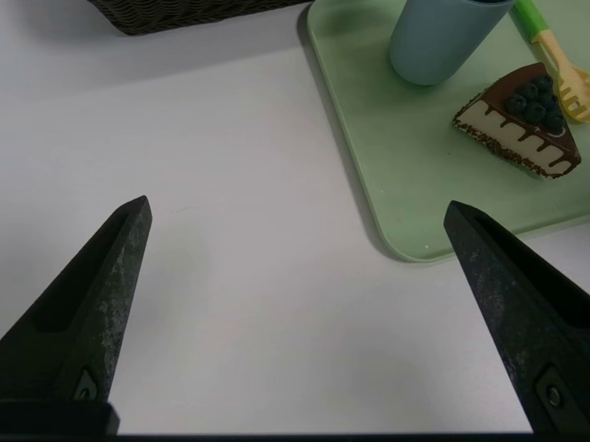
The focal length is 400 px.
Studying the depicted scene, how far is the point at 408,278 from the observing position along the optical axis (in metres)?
0.322

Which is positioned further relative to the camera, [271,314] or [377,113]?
[377,113]

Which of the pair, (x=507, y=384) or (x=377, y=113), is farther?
(x=377, y=113)

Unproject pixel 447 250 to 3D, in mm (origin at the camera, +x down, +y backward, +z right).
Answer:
(24, -330, 123)

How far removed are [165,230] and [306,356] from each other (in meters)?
0.147

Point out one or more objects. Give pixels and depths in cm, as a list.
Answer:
- blue-grey cup (439, 37): 30.8 cm
- cake slice (519, 131): 32.7 cm

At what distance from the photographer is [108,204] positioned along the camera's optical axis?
311mm

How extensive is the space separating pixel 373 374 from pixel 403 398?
0.088 ft

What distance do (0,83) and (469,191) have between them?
422 millimetres

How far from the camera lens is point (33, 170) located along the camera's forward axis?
312mm

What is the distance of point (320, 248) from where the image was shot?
321 millimetres

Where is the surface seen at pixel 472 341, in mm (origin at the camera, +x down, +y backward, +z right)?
(92, -313, 136)

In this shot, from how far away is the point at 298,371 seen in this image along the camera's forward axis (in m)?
0.292

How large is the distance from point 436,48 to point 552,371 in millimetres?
294

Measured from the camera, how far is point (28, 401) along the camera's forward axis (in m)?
0.059

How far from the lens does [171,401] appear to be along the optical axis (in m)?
0.277

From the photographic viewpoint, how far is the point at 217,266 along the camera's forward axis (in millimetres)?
307
